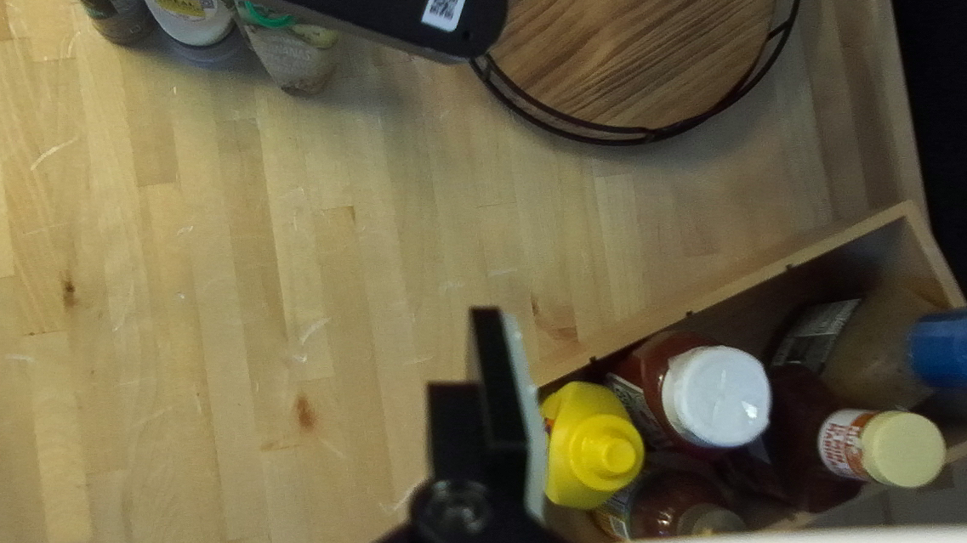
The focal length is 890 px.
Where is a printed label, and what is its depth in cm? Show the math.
Position in the image: (843, 427)
Endpoints: (843, 476), (849, 409)
Span in the image = sqrt((849 - 843)^2 + (476 - 409)^2) = 67 px
Actual span: about 3.4 cm
Depth = focal length * actual span / span in the image = 890 * 3.4 / 67 = 45.2 cm
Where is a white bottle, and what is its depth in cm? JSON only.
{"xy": [191, 12], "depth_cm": 52.7}
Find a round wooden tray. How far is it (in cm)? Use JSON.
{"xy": [634, 37], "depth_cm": 60.3}
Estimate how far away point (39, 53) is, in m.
0.595
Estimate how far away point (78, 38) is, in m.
0.597
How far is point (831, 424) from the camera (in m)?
0.455
